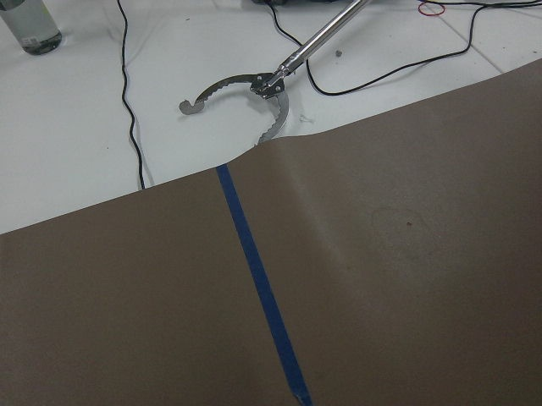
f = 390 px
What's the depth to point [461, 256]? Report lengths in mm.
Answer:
282 mm
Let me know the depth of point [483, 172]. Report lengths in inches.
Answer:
12.7 in
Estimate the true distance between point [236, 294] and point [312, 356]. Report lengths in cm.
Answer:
6.8 cm
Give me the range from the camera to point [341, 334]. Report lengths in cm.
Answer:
25.9 cm
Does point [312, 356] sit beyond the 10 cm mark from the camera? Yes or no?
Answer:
yes
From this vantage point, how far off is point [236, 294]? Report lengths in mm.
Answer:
283 mm
